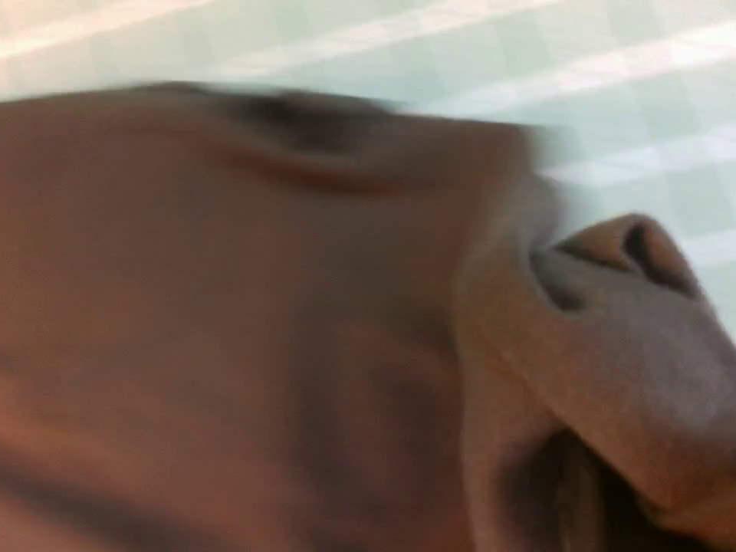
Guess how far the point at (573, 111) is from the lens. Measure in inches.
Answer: Somewhere near 11.6 inches.
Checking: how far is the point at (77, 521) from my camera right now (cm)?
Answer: It's 29.7 centimeters away.
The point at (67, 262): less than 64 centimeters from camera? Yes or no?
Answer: Yes.
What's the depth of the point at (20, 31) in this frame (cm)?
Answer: Looks like 35.2 centimeters.
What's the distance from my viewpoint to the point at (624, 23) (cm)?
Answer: Depth: 29.3 centimeters.
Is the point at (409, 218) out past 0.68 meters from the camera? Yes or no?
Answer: No.
